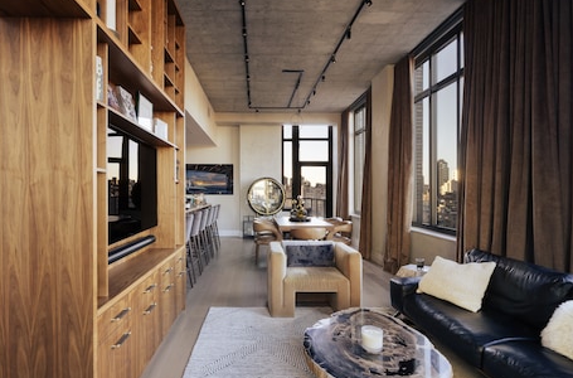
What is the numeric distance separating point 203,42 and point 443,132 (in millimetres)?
3614

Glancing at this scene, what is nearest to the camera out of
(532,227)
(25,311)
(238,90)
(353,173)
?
(25,311)

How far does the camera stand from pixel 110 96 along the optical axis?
82.1 inches

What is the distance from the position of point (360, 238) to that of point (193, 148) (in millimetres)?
5386

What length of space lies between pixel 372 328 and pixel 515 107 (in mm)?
2491

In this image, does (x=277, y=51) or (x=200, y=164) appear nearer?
(x=277, y=51)

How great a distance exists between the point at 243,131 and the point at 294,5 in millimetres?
5694

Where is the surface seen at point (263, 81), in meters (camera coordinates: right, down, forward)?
(-0.47, -2.09, 6.43)

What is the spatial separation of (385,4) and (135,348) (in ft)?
13.9

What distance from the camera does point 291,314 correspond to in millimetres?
3495

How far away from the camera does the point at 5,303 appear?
57.4 inches

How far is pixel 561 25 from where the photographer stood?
2846 mm

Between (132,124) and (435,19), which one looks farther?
(435,19)

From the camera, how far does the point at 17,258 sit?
1.47m

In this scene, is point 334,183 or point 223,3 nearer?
point 223,3

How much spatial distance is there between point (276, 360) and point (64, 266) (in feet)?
5.79

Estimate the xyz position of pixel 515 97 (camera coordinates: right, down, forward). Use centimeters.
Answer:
(202, -82, 321)

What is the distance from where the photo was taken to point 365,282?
499cm

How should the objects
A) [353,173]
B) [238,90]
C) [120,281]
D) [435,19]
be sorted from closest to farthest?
[120,281], [435,19], [238,90], [353,173]

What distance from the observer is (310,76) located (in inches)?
247

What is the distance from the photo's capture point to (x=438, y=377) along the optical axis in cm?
168

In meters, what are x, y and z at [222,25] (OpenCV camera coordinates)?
(-0.85, -2.11, 4.22)

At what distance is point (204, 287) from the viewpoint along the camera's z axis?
4.46 m
